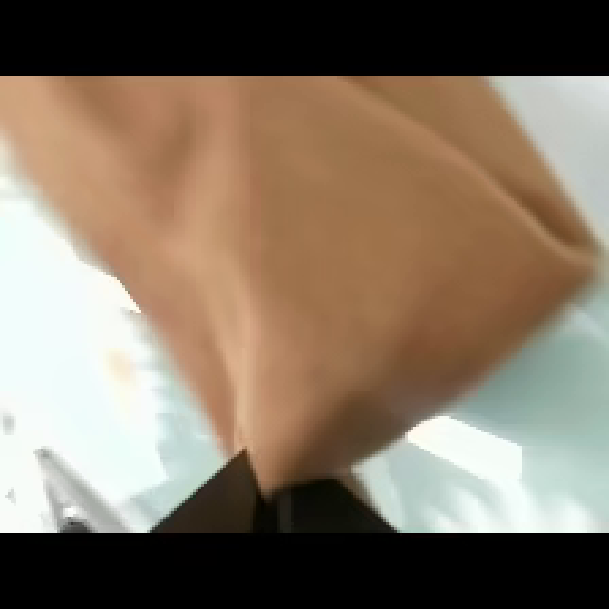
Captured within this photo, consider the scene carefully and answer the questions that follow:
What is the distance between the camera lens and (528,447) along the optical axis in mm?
187

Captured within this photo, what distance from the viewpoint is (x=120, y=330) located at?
0.43 meters

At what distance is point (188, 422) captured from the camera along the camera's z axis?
0.39 m

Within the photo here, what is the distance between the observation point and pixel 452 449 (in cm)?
21.3

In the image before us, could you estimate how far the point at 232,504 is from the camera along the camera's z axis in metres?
0.14

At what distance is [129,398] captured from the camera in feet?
1.53

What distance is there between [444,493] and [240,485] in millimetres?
101

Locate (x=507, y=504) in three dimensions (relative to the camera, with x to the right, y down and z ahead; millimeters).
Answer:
(78, 54, 202)

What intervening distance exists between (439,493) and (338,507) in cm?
9.9

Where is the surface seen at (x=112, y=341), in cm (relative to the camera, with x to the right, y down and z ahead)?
(-11.0, 0.2, 45.3)

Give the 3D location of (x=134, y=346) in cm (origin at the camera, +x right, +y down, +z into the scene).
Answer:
(-8.8, 0.6, 42.1)

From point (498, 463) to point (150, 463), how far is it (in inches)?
12.94

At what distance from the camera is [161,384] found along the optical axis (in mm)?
407

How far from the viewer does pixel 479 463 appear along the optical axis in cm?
20.5

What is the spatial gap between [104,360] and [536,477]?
1.173 feet

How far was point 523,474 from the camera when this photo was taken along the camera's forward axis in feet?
0.63
